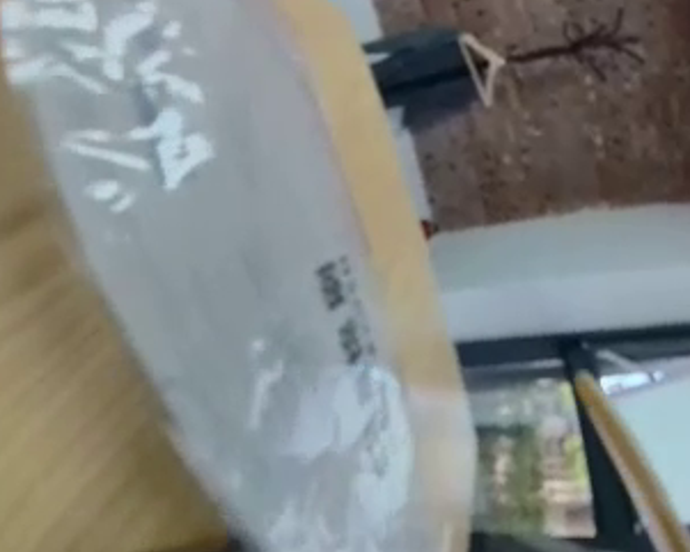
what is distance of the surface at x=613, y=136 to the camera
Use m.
Relative to the camera, the surface at x=613, y=136 sits at a depth of 1.815 m.
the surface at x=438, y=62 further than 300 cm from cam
no
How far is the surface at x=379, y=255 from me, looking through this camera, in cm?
The estimated depth of the surface at x=379, y=255 from the camera is 25.9 cm.
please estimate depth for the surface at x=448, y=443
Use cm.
Seen from the camera, the surface at x=448, y=443 lies at a depth of 33.9 cm.
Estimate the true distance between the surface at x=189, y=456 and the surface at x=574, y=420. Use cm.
A string stretched from the surface at x=189, y=456 to the surface at x=574, y=420 would measure 139.6 cm.
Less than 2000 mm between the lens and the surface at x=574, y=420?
yes
